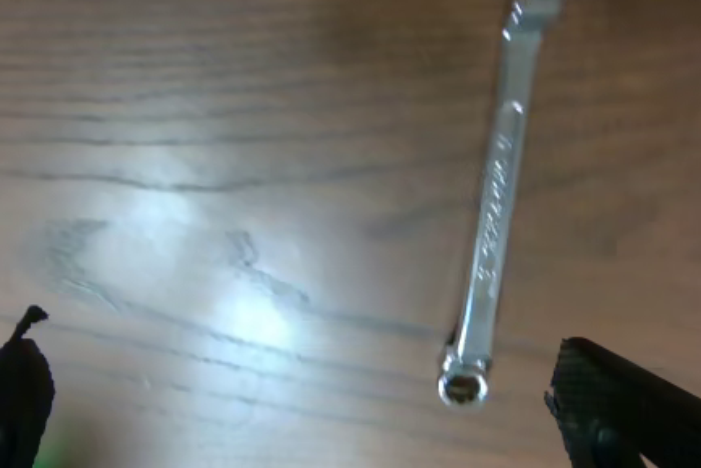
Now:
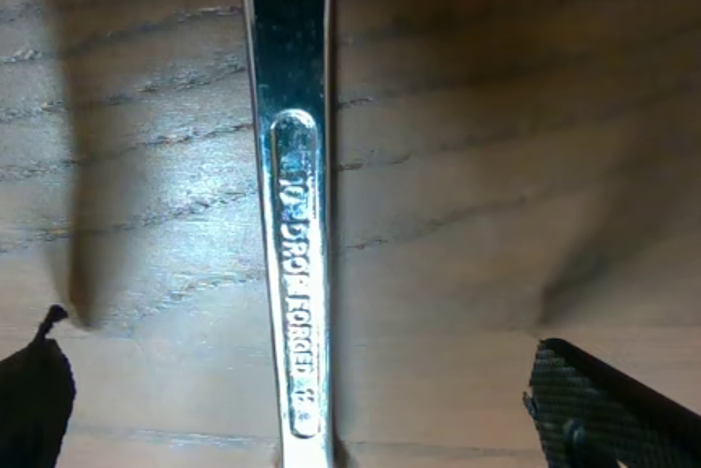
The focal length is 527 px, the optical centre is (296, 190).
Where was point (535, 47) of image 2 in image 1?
[620, 88]
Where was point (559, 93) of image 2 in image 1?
[631, 110]
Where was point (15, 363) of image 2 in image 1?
on the gripper
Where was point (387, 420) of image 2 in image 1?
[521, 323]
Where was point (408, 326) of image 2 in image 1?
[544, 246]
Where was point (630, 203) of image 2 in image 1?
[669, 174]
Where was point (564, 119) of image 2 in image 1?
[634, 124]
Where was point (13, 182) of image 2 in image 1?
[360, 135]
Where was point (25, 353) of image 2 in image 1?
on the gripper
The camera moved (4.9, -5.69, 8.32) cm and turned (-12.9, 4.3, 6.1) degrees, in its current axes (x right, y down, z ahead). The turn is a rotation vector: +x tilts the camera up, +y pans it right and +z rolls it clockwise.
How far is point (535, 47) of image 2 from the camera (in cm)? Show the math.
In image 1: (620, 88)
Lens distortion: small
With the camera's turn undone = (620, 88) rotated by (12.9, -4.3, -6.1) degrees = (571, -70)
Parallax in y = -70 − 47 = -117 px
Pixels from centre = -70 − 190 = -260 px
Depth = (focal length × move down − pixels from centre × move ahead) ÷ parallax = (527 × (-5.69) − (-260) × 8.32) ÷ (-117) = (-2998.63 − (-2163.2)) ÷ (-117) = -835.43 ÷ (-117) = 7.1 cm
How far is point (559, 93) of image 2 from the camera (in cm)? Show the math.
In image 1: (631, 110)
Lens distortion: small
With the camera's turn undone = (631, 110) rotated by (12.9, -4.3, -6.1) degrees = (582, -46)
Parallax in y = -46 − 93 = -139 px
Pixels from centre = -46 − 190 = -236 px
Depth = (focal length × move down − pixels from centre × move ahead) ÷ parallax = (527 × (-5.69) − (-236) × 8.32) ÷ (-139) = (-2998.63 − (-1963.52)) ÷ (-139) = -1035.11 ÷ (-139) = 7.4 cm
